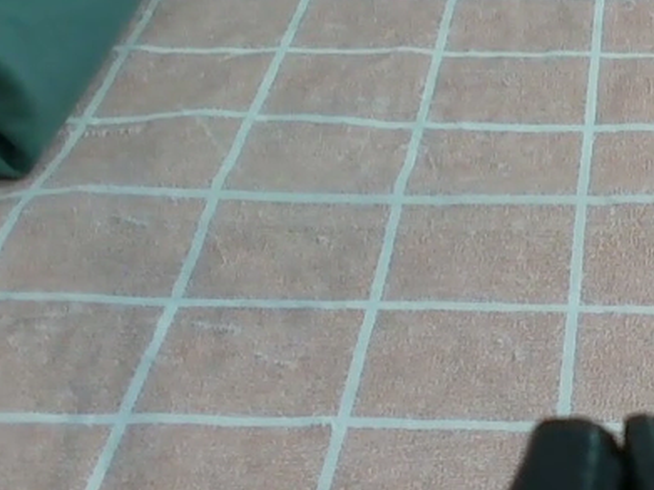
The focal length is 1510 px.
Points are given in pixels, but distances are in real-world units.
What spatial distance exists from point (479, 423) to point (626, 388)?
3.5cm

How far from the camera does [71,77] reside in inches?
17.68

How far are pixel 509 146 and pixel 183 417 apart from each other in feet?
0.422

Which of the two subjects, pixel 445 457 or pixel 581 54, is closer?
pixel 445 457

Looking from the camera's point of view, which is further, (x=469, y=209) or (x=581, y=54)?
(x=581, y=54)

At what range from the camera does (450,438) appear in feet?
1.112

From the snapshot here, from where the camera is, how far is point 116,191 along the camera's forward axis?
42.8 cm

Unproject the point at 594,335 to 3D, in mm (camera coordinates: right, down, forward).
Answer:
(64, 22, 361)

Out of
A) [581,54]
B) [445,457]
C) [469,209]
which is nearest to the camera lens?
[445,457]

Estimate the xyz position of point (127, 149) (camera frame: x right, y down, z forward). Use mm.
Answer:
(-56, -27, 444)

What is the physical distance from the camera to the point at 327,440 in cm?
34.3

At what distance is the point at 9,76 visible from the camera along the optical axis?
42.0 centimetres

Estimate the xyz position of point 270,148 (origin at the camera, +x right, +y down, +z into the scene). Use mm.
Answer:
(-16, -28, 437)

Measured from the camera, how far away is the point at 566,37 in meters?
0.472

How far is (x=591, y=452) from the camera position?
0.106 m

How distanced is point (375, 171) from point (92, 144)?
0.272ft

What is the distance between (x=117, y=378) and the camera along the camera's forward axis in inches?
14.45

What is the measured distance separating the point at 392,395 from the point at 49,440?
7.6cm

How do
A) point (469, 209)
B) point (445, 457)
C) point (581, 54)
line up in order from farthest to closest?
point (581, 54) → point (469, 209) → point (445, 457)

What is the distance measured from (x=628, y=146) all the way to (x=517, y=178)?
0.035m

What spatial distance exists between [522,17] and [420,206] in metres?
0.106

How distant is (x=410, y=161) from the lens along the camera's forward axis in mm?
426
